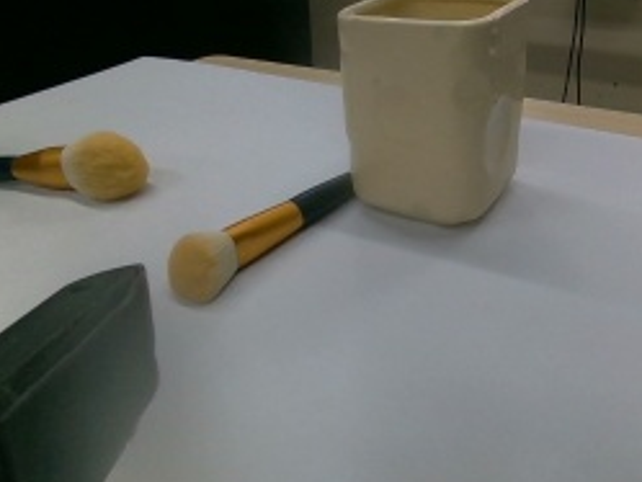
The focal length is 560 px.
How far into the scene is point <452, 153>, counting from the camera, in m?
around 0.270 meters
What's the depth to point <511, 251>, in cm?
around 27.6 centimeters
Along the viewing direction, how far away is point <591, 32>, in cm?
around 130.8 centimeters
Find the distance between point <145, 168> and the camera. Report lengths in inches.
around 14.7 inches
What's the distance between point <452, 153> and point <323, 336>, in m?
around 0.109 meters
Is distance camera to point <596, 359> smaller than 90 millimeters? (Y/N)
N
